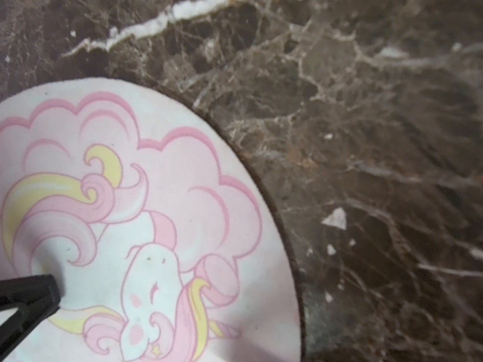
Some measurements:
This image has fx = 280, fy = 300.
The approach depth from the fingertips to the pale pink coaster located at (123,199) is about 0.04 meters.
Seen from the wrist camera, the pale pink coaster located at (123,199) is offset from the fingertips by 0.06 meters to the left.
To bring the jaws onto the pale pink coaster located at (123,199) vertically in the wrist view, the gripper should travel 0.03 meters up.
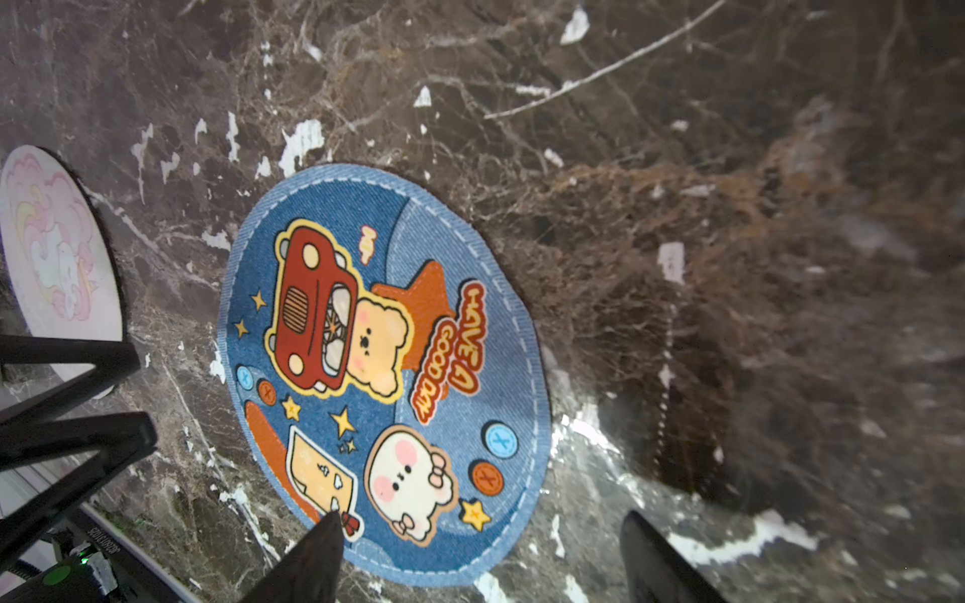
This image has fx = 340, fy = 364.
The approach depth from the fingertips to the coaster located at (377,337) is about 0.06 meters.
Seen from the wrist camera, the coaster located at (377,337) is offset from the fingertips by 0.05 meters to the left.
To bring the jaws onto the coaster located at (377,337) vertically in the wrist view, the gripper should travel 0.01 meters up.
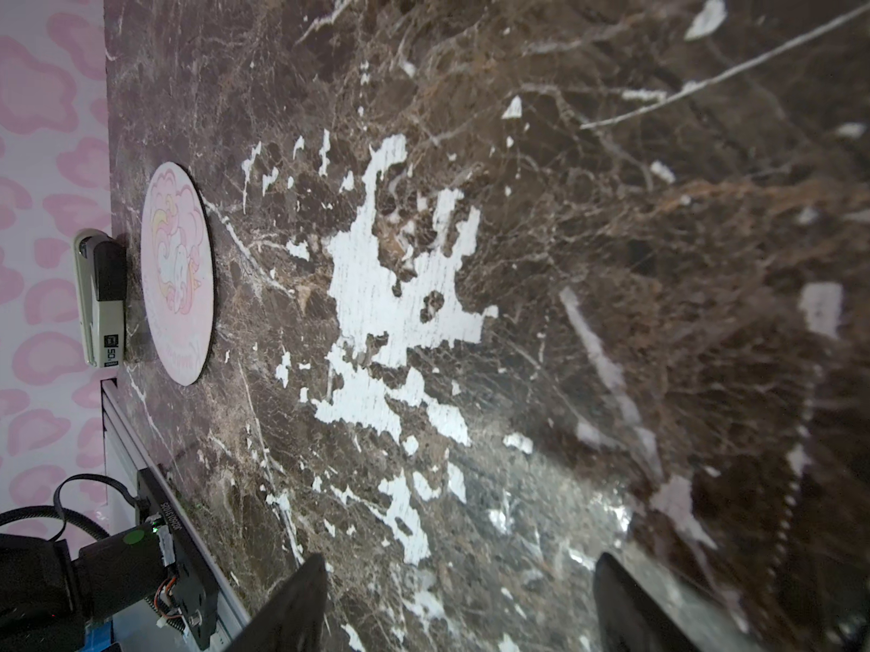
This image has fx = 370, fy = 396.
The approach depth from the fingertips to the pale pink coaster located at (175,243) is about 0.24 meters.
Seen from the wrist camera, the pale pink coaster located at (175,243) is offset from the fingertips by 0.24 meters to the left.
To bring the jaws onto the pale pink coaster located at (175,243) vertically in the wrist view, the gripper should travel 0.01 meters up.
